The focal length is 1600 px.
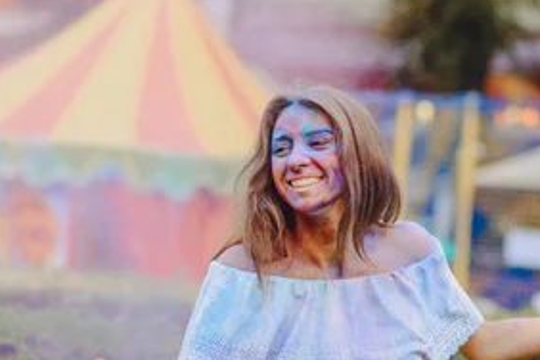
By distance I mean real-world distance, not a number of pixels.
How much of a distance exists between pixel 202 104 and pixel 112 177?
42.2 inches

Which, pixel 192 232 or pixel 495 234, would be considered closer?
pixel 192 232

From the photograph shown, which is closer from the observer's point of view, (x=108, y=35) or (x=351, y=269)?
(x=351, y=269)

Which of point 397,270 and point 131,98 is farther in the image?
point 131,98

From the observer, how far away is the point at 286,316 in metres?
2.99

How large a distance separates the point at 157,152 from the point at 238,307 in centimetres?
739

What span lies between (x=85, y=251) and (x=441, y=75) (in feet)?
27.1

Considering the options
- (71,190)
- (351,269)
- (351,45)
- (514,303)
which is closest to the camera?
(351,269)

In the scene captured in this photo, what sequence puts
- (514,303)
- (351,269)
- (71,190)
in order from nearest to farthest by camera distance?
(351,269), (71,190), (514,303)

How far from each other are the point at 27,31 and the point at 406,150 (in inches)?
357

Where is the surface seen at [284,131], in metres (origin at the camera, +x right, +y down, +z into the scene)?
(0.03, -0.09, 3.09)

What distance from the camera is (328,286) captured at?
3.03 m

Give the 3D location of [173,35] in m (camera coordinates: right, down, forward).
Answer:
(-0.70, -1.06, 11.64)

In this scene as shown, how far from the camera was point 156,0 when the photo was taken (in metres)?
11.8

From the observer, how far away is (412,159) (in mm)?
13085

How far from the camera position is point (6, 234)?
35.3 ft

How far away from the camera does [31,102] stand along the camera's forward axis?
36.7ft

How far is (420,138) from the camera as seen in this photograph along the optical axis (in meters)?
13.1

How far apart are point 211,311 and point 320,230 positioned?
0.27m

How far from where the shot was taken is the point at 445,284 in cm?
311

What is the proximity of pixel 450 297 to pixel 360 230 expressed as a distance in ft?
0.71

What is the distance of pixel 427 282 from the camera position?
3100 mm

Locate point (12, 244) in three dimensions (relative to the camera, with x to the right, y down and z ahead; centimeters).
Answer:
(-174, 43, 1069)
